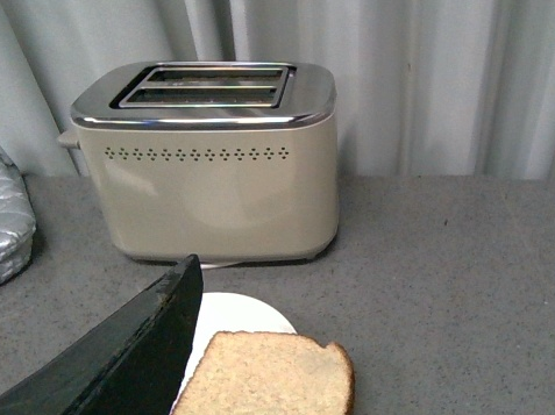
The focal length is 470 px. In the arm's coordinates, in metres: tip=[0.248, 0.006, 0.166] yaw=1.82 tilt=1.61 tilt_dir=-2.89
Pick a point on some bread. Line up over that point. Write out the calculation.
Bread: pixel (257, 384)
Where the gripper would land: below the picture
Offset right in the picture ≈ -0.084 m
Offset up in the picture ≈ 0.158 m
Picture right, in the arm's axes = (cos(yaw), sin(yaw)) = (cos(1.82), sin(1.82)) = (-0.247, 0.969)
Picture up, in the arm's axes = (-sin(yaw), cos(yaw)) = (-0.969, -0.247)
Move = offset right * picture right + offset up * picture up = -0.084 * (-0.247, 0.969) + 0.158 * (-0.969, -0.247) = (-0.132, -0.120) m
New position = tip + move = (0.248, 0.006) + (-0.132, -0.120) = (0.116, -0.114) m
Length of the move = sqrt((-0.132)^2 + (-0.120)^2) = 0.178 m
Already lined up (within 0.02 m)? 0.178 >= 0.02, so no
